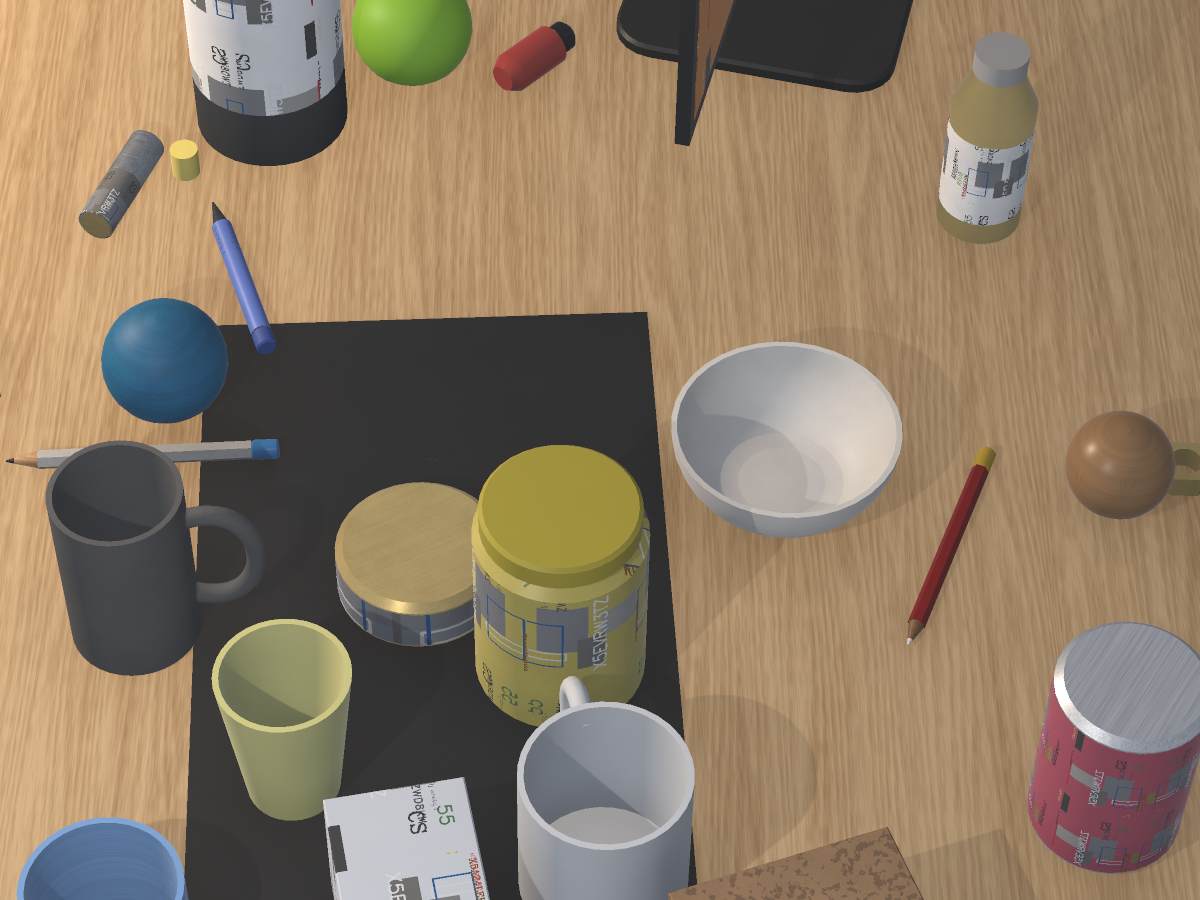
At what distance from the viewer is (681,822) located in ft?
4.522

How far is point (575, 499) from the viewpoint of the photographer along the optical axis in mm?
1438

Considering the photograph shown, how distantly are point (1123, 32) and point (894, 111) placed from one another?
0.524ft

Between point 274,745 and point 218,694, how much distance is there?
0.115ft

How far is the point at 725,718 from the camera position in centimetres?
151.7

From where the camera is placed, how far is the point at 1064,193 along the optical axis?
5.765 ft

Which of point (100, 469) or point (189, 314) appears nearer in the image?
point (100, 469)

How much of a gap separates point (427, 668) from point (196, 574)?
0.134m

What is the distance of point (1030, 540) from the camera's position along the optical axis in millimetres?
1593

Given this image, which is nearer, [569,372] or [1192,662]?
[1192,662]

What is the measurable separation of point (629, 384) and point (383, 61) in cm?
26.5

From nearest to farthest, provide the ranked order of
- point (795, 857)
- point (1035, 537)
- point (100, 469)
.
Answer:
point (795, 857) < point (100, 469) < point (1035, 537)

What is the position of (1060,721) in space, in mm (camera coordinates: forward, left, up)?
(1400, -211, -125)

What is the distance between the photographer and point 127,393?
159.4cm

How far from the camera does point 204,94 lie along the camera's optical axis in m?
1.742

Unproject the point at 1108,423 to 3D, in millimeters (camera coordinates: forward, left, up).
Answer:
(1573, -262, 14)

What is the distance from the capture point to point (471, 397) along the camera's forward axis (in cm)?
164.8
